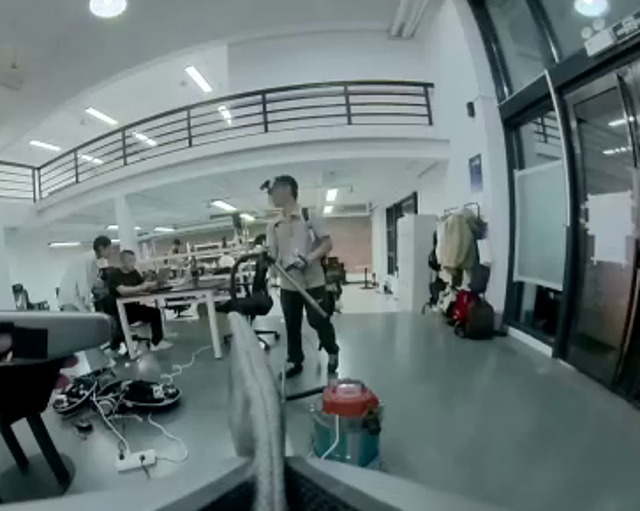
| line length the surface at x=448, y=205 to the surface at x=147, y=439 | 4.90m. |
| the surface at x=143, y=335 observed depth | 2.95m. |
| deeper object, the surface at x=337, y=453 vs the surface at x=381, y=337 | The surface at x=381, y=337. |
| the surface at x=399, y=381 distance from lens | 1.98m. |
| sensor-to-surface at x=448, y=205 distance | 4.34m. |
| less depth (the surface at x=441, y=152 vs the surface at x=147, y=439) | The surface at x=147, y=439. |
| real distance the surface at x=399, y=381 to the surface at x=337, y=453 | 1.20m. |
